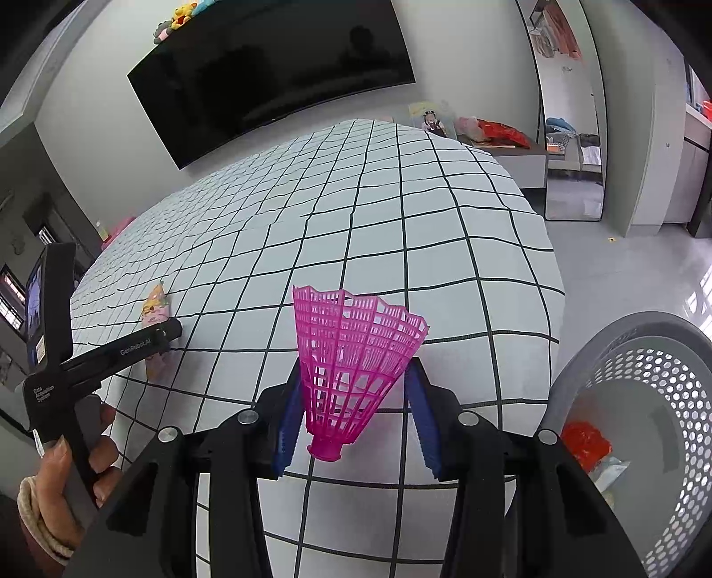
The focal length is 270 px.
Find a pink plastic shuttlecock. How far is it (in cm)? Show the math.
Location: (357, 344)
Edge pixels: (300, 375), (406, 365)
Apparent size = √((406 − 300)² + (375 − 365)²) = 106 px
Real size ≈ 4.2 cm
Depth = focal length × real size ÷ apparent size = 270 × 4.2 ÷ 106 = 10.7 cm
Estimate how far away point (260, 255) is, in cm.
25.5
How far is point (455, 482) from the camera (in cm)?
9.8
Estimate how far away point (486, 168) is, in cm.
25.2
